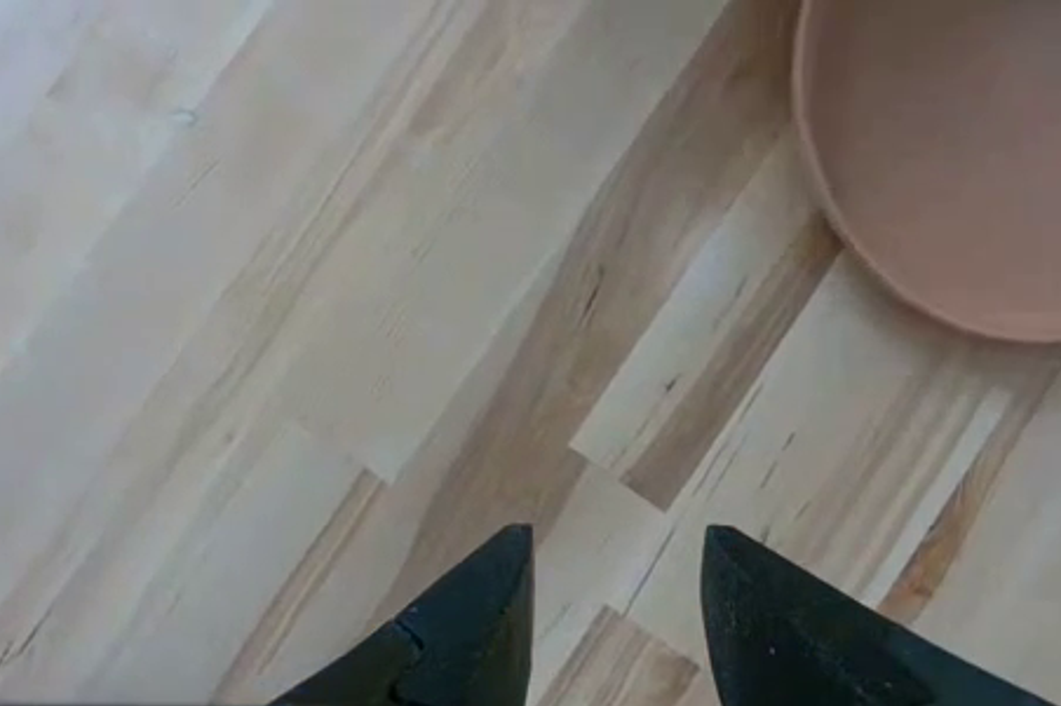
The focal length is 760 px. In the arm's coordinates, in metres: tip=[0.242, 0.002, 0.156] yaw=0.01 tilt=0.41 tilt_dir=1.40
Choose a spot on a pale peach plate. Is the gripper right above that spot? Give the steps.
Pale peach plate: at (1048, 137)
Spot straight below the gripper: (554, 504)
Gap right in the image ≈ 0.195 m
Gap up in the image ≈ 0.141 m
Image right, in the arm's axes = (cos(yaw), sin(yaw)) = (cos(0.01), sin(0.01)) = (1.000, 0.010)
Image up, in the arm's axes = (-sin(yaw), cos(yaw)) = (-0.010, 1.000)
Move = gap right · image right + gap up · image up = 0.195 · (1.000, 0.010) + 0.141 · (-0.010, 1.000) = (0.194, 0.143) m
Target = tip + move = (0.242, 0.002) + (0.194, 0.143) = (0.436, 0.145) m
Distance to move = √(0.194² + 0.143²) = 0.241 m
Lined up (within 0.02 m)? 0.241 ≥ 0.02, so no
